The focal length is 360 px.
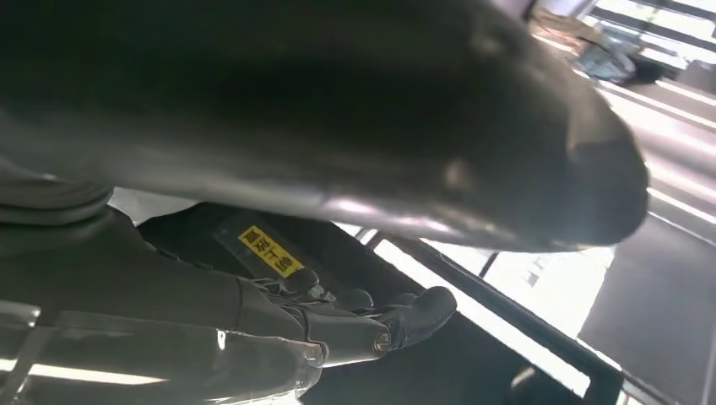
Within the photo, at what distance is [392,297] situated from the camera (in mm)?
309

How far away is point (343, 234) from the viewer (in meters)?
0.343

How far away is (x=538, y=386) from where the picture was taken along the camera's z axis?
272 millimetres

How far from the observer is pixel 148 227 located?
349mm

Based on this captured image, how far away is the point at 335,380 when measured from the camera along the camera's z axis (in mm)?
270
